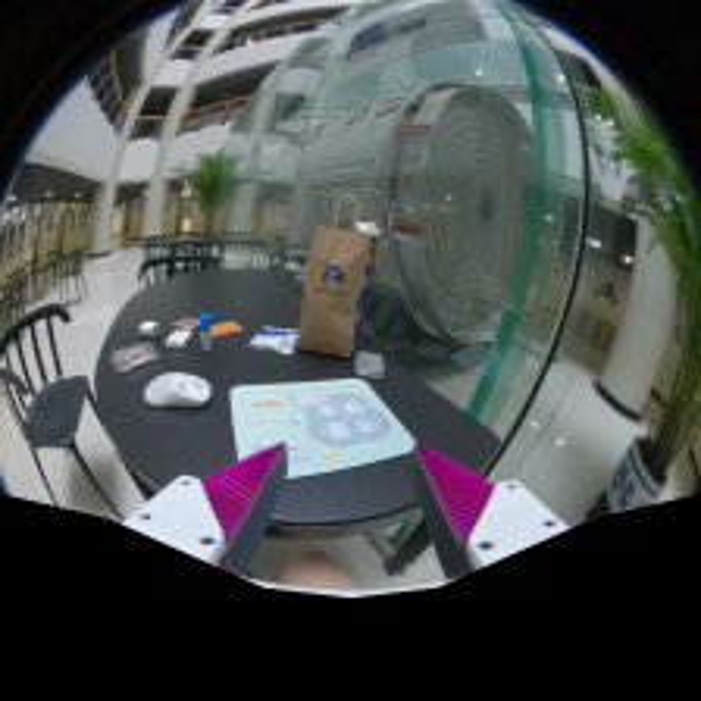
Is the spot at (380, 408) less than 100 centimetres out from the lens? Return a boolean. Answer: true
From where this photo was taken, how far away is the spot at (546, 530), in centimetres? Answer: 5.8 centimetres
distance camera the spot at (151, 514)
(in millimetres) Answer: 64 millimetres
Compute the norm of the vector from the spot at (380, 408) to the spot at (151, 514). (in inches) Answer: 17.2 inches
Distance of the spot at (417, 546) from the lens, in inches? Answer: 24.8 inches
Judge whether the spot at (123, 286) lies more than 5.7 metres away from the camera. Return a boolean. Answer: false
